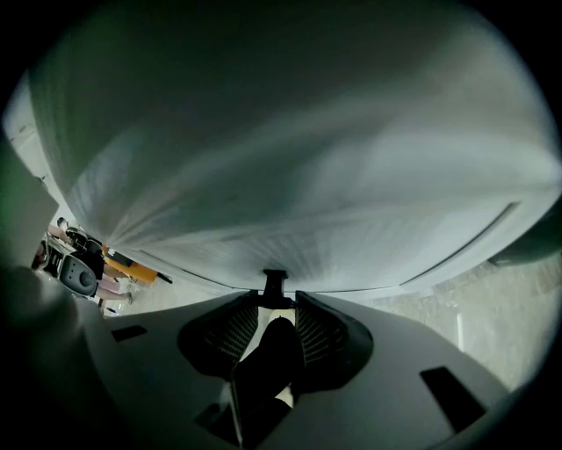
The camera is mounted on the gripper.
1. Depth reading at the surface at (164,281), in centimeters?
~87.8 centimetres.
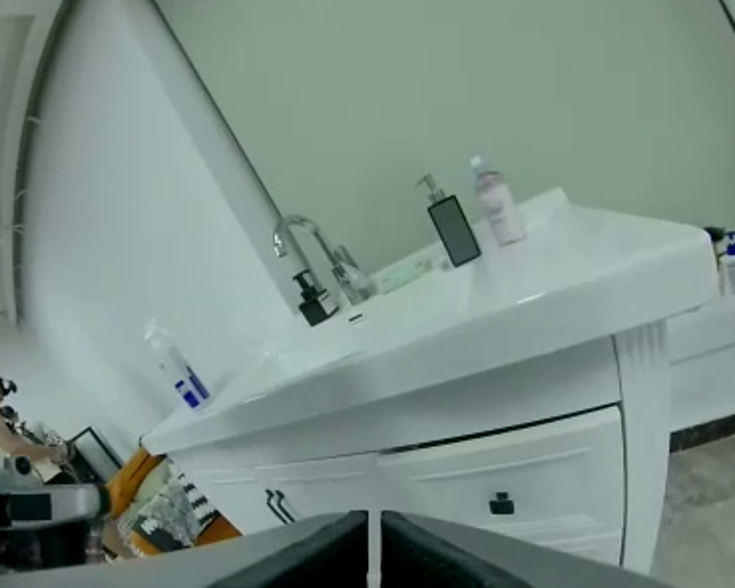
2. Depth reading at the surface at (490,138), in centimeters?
~75.9 centimetres.
